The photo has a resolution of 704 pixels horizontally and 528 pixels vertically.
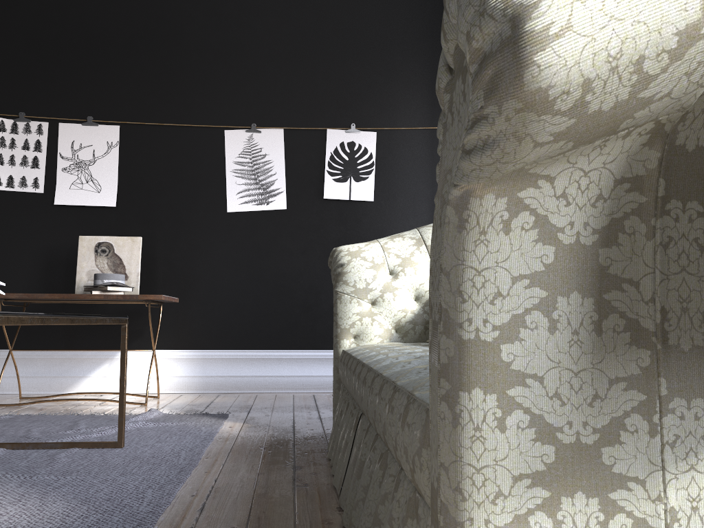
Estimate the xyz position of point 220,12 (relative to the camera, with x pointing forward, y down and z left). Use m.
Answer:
(4.91, -2.13, 1.06)

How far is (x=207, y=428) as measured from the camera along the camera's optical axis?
3.06 m

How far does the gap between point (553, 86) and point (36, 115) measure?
198 inches

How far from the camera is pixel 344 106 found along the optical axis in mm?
4948

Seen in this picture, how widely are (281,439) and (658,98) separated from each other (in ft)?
8.15

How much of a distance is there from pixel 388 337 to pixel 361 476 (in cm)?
145

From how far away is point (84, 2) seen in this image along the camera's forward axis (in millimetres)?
4806

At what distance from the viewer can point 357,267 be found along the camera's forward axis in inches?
118

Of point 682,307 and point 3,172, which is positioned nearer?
point 682,307

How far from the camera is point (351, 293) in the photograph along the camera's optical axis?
295cm

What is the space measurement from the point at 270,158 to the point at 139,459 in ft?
9.81

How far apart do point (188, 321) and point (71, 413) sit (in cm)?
126

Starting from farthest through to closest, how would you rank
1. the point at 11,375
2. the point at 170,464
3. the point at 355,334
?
the point at 11,375, the point at 355,334, the point at 170,464

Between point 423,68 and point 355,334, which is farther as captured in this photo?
point 423,68

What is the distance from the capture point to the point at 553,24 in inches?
21.5

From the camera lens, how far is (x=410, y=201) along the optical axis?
494cm

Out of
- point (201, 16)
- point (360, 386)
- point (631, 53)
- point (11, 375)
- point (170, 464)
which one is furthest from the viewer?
point (201, 16)

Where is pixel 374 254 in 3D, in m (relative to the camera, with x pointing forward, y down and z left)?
(3.04, -0.11, -0.11)

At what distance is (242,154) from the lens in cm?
484

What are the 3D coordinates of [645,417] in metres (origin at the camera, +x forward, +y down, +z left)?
(0.73, 0.17, -0.35)

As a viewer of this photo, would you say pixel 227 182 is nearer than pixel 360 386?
No

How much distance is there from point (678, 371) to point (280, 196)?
168 inches

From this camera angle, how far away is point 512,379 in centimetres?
73
